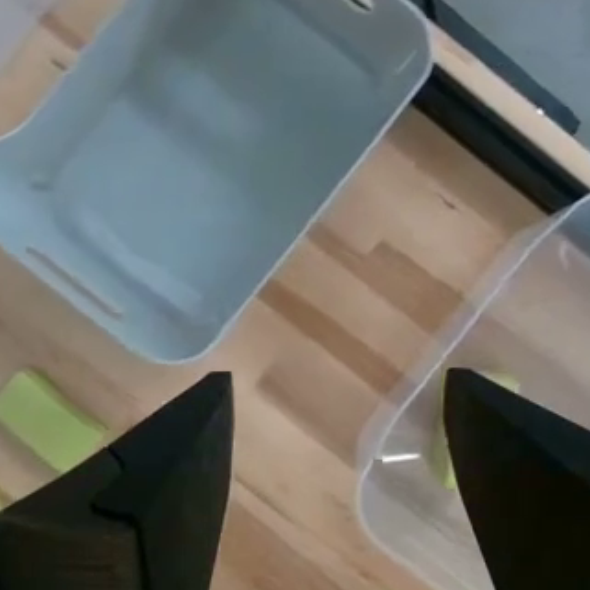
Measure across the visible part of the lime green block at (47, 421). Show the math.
Real size ≈ 3.3 cm
Opposite edges: (28, 445), (65, 399)
Size in the image = √((65 − 28)² + (445 − 399)²) = 59 px
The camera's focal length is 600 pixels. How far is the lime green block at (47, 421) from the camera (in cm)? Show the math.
Distance from the camera = focal length × real size ÷ size in the image = 600 × 3.3 ÷ 59 = 33.6 cm
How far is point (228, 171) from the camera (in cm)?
34.9
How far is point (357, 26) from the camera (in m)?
0.307
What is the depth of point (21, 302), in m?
0.349
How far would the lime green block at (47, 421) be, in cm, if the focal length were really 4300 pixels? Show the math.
Distance from the camera = focal length × real size ÷ size in the image = 4300 × 3.3 ÷ 59 = 240.5 cm
